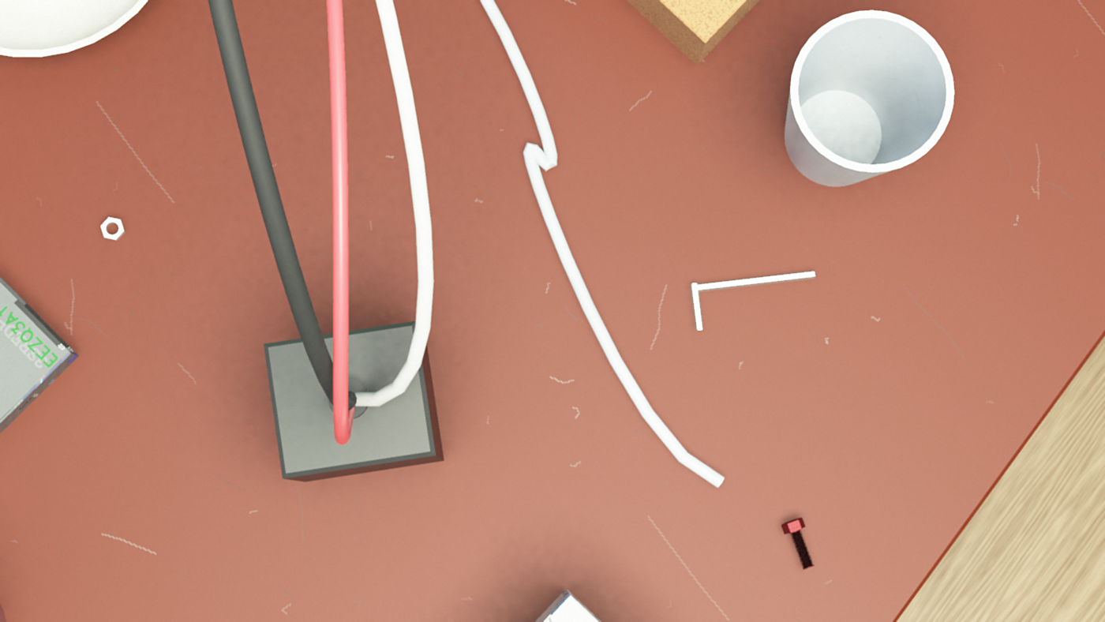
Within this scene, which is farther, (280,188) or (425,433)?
(280,188)

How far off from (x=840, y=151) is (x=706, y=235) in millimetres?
76

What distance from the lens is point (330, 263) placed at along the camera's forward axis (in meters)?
1.062

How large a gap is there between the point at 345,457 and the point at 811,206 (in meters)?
0.268

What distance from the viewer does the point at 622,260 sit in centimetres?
106.4

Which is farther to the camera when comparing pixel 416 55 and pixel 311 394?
pixel 416 55

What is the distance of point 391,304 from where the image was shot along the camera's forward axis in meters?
1.061

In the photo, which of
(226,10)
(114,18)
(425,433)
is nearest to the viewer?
(226,10)

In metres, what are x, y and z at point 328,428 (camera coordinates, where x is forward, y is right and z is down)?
(0.953, -0.096, 0.050)

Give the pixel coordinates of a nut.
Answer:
(108, 223)

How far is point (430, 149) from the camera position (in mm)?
1068

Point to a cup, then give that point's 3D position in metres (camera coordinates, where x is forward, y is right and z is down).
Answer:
[866, 98], at (1.065, 0.150, -0.102)

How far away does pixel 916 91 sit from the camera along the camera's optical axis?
1.000 meters

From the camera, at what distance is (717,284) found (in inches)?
41.73

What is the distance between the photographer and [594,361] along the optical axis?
106.0 centimetres

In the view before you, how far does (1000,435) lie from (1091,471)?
3.124 feet

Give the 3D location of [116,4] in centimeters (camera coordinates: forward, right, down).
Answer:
(105.7, -20.7, -14.6)

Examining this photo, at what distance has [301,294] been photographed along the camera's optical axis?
773 millimetres

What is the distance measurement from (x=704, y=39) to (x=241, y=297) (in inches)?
9.89
